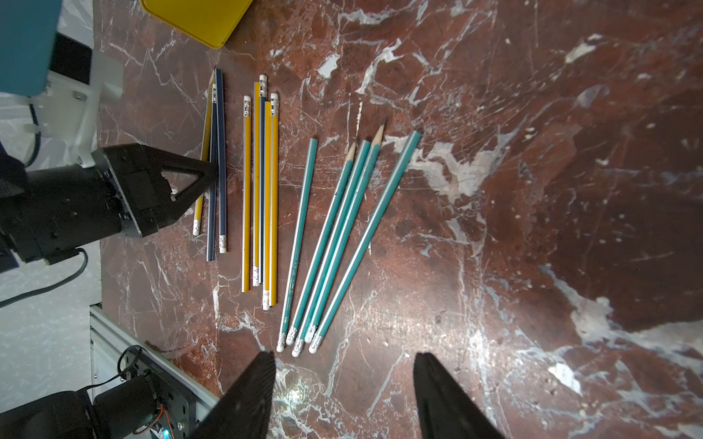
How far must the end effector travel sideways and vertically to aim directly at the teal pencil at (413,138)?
right: 4.6 centimeters, up: 6.0 centimeters
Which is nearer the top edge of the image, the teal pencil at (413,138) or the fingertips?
the teal pencil at (413,138)
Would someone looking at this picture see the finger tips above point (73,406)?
yes
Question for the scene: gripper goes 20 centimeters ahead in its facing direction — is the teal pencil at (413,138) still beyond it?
no
